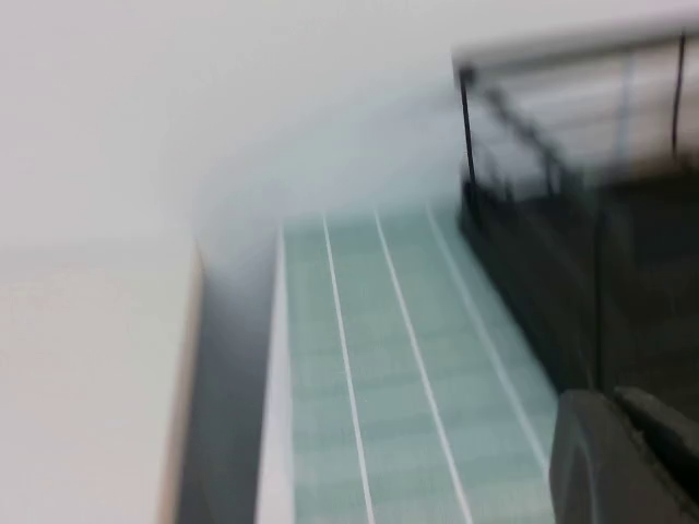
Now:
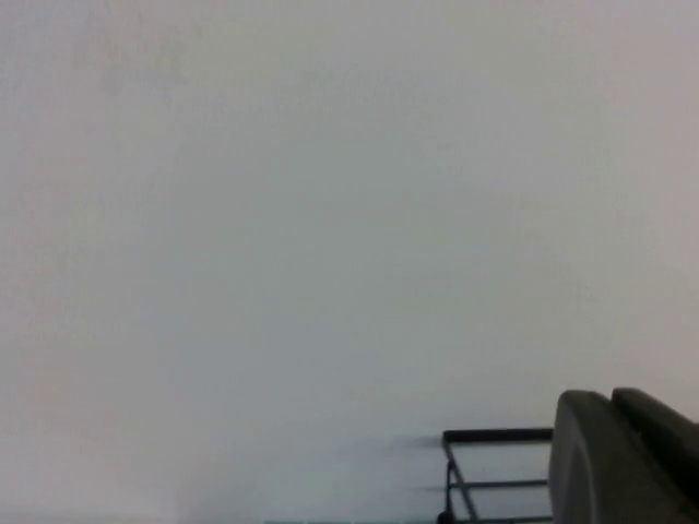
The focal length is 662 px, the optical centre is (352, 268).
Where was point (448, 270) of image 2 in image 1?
out of view
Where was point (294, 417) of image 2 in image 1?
[284, 93]
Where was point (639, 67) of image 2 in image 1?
out of view
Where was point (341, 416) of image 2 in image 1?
[335, 85]
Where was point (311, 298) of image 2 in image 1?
out of view
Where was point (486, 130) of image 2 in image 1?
out of view
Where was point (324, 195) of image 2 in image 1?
out of view
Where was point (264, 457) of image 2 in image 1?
[260, 149]
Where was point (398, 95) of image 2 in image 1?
out of view
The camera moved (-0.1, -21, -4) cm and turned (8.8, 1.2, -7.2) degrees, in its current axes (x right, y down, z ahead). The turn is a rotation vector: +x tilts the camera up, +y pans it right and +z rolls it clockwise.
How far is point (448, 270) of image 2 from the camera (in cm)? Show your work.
Same point in image 1: out of view, so can't triangulate
Depth ≈ 57.1 cm
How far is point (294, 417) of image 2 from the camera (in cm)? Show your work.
Same point in image 1: (284, 93)
Lens distortion: small
Corrected for the turn = (284, 93) rotated by (-8.8, -1.2, 7.2) degrees = (288, 190)
Shift in y = 190 − 417 = -227 px
Pixels from centre = 190 − 268 = -78 px
Depth = (focal length × move down − pixels from centre × move ahead) / shift = (662 × (-21) − (-78) × (-4)) / (-227) = (-13902 − 312) / (-227) = -14214 / (-227) = 62.6 cm
